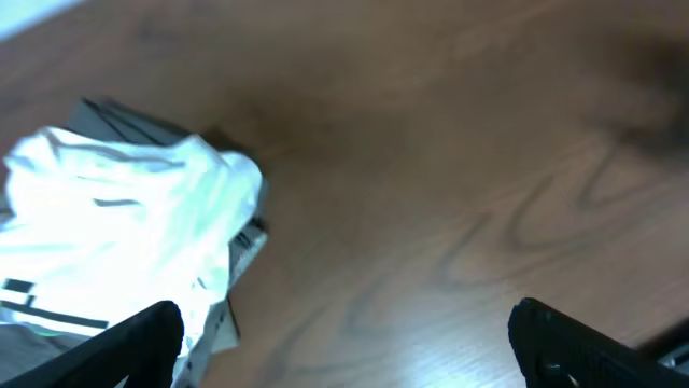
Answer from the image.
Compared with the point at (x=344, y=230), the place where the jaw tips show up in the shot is lower.
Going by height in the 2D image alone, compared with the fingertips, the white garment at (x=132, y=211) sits higher.
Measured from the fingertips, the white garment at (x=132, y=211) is 31.3 centimeters away.
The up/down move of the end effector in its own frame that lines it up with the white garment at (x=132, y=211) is 8.9 centimeters down.
